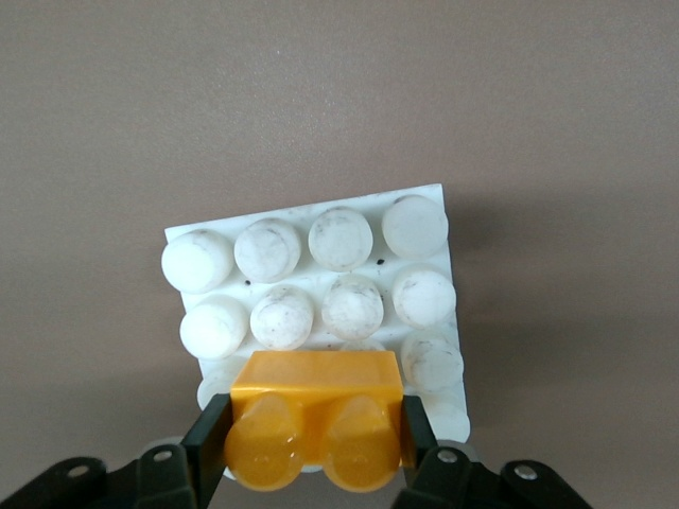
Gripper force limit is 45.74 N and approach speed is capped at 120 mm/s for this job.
<question>Calculate the distance from the point at column 282, row 116 to the yellow block located at column 315, row 417.</question>
<answer>Roughly 12.8cm.</answer>
<question>Please tell me the depth of the yellow block located at column 315, row 417 as seen from the camera.</question>
<answer>Roughly 14.4cm.</answer>
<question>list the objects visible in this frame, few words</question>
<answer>Yellow-orange block, white studded base, black gripper fingers, brown surface</answer>
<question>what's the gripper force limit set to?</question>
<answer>The gripper force limit is 45.74 N.</answer>
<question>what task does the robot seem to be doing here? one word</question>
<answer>Assembly</answer>
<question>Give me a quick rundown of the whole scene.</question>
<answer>A black two-finger gripper is holding a yellow-orange toy block over a white studded base. The white base has rows of round studs with some dark scuff marks and sits at a slight tilt on a plain brown surface. Soft shadows fall on the surface around it.</answer>
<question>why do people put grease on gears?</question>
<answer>Grease reduces friction and wear between the gear teeth.</answer>
<question>Distance of the brown table located at column 319, row 95 from camera < 10cm? Write 1 for yes and 0 for no.</question>
<answer>0</answer>
